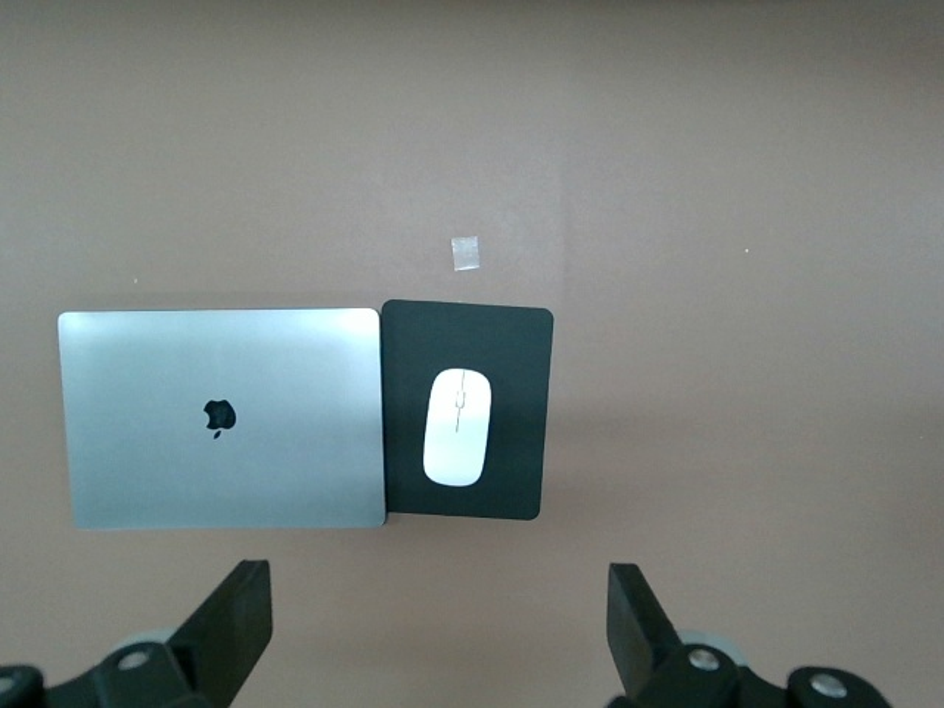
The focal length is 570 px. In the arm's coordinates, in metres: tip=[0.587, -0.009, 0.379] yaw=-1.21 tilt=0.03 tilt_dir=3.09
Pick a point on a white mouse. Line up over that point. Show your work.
White mouse: pixel (460, 397)
Where the gripper would land: (471, 380)
Gap right in the picture ~ -0.010 m
Gap up in the picture ~ -0.015 m
Picture right, in the arm's axes = (cos(yaw), sin(yaw)) = (cos(-1.21), sin(-1.21)) = (0.353, -0.936)
Picture up, in the arm's axes = (-sin(yaw), cos(yaw)) = (0.936, 0.353)
Move = gap right * picture right + gap up * picture up = -0.010 * (0.353, -0.936) + (-0.015) * (0.936, 0.353) = (-0.018, 0.004) m
Goal = tip + move = (0.587, -0.009) + (-0.018, 0.004) = (0.569, -0.005) m
Length of the move = sqrt((-0.018)**2 + 0.004**2) = 0.018 m
Lined up to begin with (within 0.02 m)? 0.018 < 0.02, so yes
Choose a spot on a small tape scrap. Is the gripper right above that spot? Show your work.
Small tape scrap: pixel (463, 247)
Where the gripper would land: (471, 380)
Gap right in the picture ~ -0.005 m
Gap up in the picture ~ 0.124 m
Picture right, in the arm's axes = (cos(yaw), sin(yaw)) = (cos(-1.21), sin(-1.21)) = (0.353, -0.936)
Picture up, in the arm's axes = (-sin(yaw), cos(yaw)) = (0.936, 0.353)
Move = gap right * picture right + gap up * picture up = -0.005 * (0.353, -0.936) + 0.124 * (0.936, 0.353) = (0.114, 0.048) m
Goal = tip + move = (0.587, -0.009) + (0.114, 0.048) = (0.701, 0.039) m
Length of the move = sqrt(0.114**2 + 0.048**2) = 0.124 m
Lined up (within 0.02 m)? 0.124 >= 0.02, so no
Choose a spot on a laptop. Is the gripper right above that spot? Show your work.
Laptop: pixel (211, 419)
Where the gripper would land: (471, 380)
Gap right in the picture ~ -0.244 m
Gap up in the picture ~ -0.033 m
Picture right, in the arm's axes = (cos(yaw), sin(yaw)) = (cos(-1.21), sin(-1.21)) = (0.353, -0.936)
Picture up, in the arm's axes = (-sin(yaw), cos(yaw)) = (0.936, 0.353)
Move = gap right * picture right + gap up * picture up = -0.244 * (0.353, -0.936) + (-0.033) * (0.936, 0.353) = (-0.117, 0.217) m
Goal = tip + move = (0.587, -0.009) + (-0.117, 0.217) = (0.470, 0.208) m
Length of the move = sqrt((-0.117)**2 + 0.217**2) = 0.247 m
Lined up (within 0.02 m)? 0.247 >= 0.02, so no
